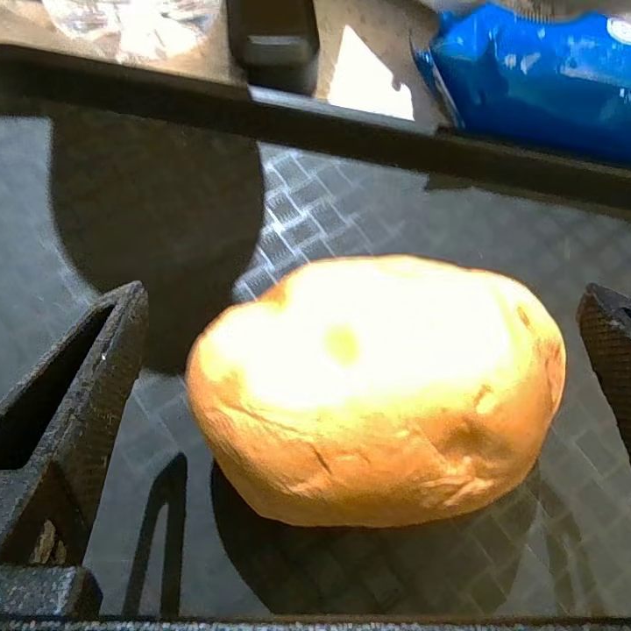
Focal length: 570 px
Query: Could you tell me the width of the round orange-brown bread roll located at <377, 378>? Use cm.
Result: ~8.0 cm
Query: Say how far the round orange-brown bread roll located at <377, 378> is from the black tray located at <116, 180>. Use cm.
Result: ~12.0 cm
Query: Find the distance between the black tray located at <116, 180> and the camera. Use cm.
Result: ~18.4 cm
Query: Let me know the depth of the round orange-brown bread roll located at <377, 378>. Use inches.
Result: ~4.4 in
